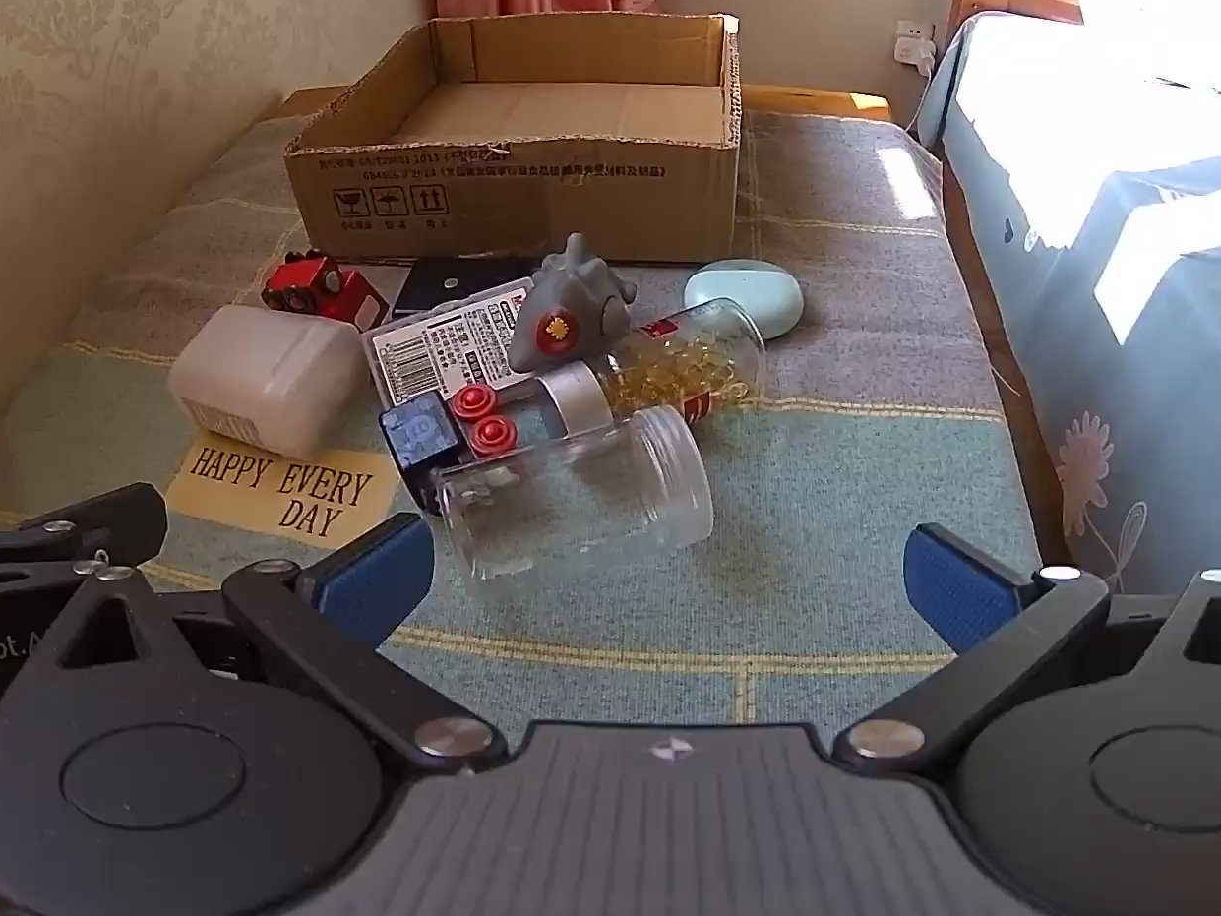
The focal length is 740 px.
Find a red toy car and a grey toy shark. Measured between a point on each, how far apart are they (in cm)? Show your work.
Red toy car: at (317, 291), depth ≈ 31.6 cm
Grey toy shark: at (569, 317), depth ≈ 29.5 cm
Difference in the image plane ≈ 12.6 cm
Depth difference = 31.6 - 29.5 = 2.1 cm
Total distance = sqrt(difference in the image plane^2 + depth difference^2) = sqrt(12.6^2 + 2.1^2) = 12.8 cm
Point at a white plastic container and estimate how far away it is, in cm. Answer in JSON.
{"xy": [270, 384], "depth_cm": 28.2}
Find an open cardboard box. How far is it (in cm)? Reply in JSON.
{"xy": [518, 183], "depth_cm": 37.0}
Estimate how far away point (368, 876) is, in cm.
3.8
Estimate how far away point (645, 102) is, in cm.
54.2
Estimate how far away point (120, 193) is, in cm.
41.5
